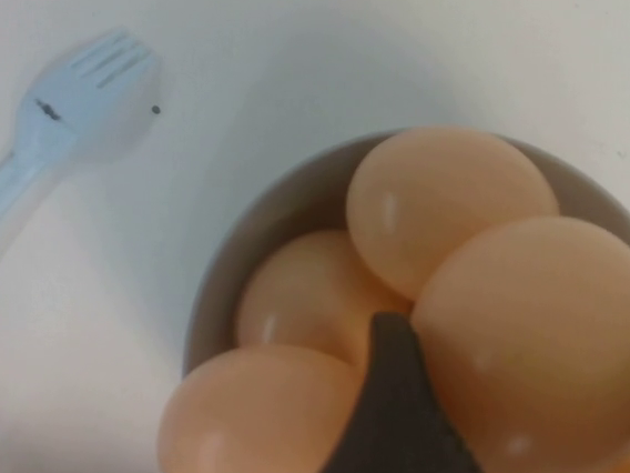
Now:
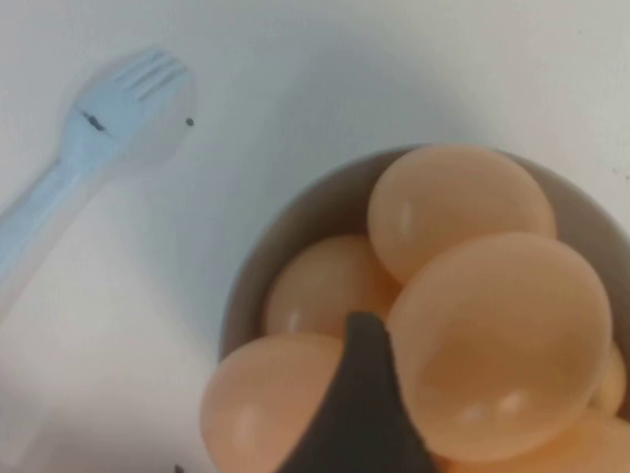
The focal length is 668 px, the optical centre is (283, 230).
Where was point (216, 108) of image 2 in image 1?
[184, 94]
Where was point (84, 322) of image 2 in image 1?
[43, 330]
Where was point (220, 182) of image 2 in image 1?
[189, 175]
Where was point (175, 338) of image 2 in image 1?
[142, 346]
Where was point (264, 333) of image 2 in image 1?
[235, 344]
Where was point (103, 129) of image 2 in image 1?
[59, 118]
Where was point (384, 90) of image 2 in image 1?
[366, 71]
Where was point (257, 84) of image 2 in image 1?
[228, 67]
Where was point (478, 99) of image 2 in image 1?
[469, 79]
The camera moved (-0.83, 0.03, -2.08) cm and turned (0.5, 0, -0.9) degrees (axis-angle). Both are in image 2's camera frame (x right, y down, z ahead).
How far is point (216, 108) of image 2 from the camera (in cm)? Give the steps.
Match in image 1: (184, 94)
Lens distortion: small
With the camera's turn undone = (184, 94) rotated by (-0.5, 0, 0.9) degrees = (186, 99)
Shift in x = 186 - 216 = -30 px
Pixels from centre = 186 - 283 = -97 px
Depth = (focal length * move right - pixels from centre * move ahead) / shift = (668 * (-0.83) - (-97) * (-2.08)) / (-30) = (-554.44 - 201.76) / (-30) = -756.2 / (-30) = 25.2 cm
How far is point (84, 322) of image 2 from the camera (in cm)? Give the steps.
Match in image 1: (43, 330)
Lens distortion: small
With the camera's turn undone = (43, 330) rotated by (-0.5, 0, 0.9) degrees = (41, 332)
Shift in x = 41 - 84 = -43 px
Pixels from centre = 41 - 283 = -242 px
Depth = (focal length * move right - pixels from centre * move ahead) / shift = (668 * (-0.83) - (-242) * (-2.08)) / (-43) = (-554.44 - 503.36) / (-43) = -1057.8 / (-43) = 24.6 cm
